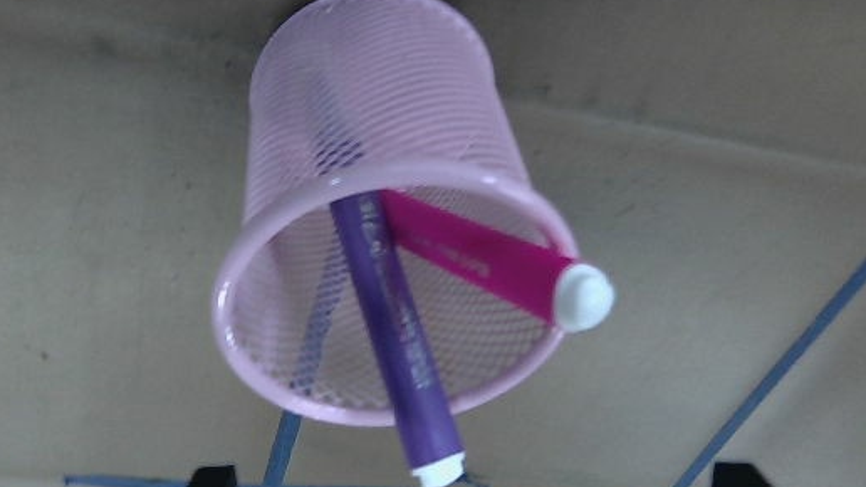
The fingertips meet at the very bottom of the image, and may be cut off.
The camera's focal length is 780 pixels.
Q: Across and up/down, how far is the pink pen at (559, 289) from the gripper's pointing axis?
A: Right: 0.7 inches, then up: 1.4 inches
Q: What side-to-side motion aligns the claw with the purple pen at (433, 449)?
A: Left: 0.3 inches
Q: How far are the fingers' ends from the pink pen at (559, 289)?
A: 1.6 inches
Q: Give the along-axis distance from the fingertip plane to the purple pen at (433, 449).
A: 1.2 inches
